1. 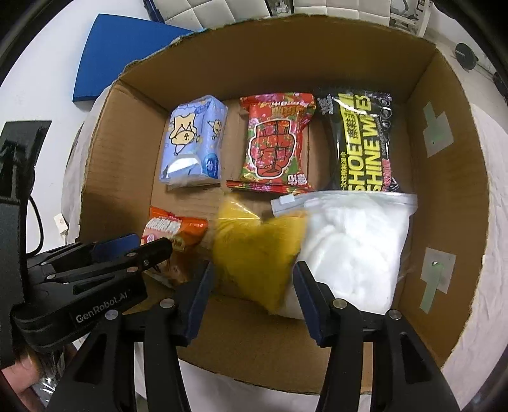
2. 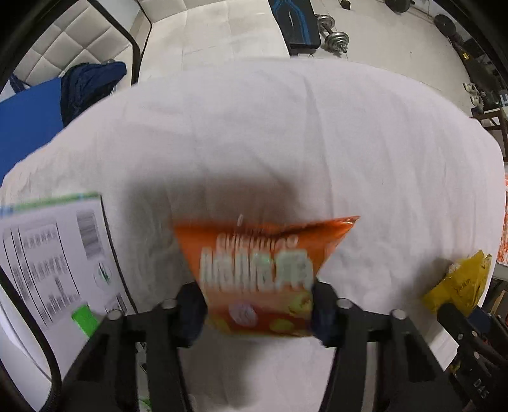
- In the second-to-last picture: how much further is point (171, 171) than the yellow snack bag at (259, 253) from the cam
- From the camera, point (171, 171) is more distant than the yellow snack bag at (259, 253) by 44 mm.
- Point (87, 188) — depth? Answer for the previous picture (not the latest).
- Seen from the camera, point (87, 188) lies at a depth of 145 mm.
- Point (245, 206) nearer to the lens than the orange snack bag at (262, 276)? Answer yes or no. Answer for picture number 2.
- no
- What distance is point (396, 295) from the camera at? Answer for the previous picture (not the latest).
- The estimated depth of point (396, 295) from the camera is 142 mm.
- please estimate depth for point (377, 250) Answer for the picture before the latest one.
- Seen from the camera, point (377, 250) lies at a depth of 109 mm.
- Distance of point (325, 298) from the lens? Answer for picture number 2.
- Seen from the camera, point (325, 298) lies at a depth of 80 mm.
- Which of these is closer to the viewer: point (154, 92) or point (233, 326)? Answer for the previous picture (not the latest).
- In the comparison between point (154, 92) and point (233, 326), the closer to the camera is point (233, 326).
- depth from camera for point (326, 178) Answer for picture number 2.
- Measured from the camera, point (326, 178) is 89 mm away.
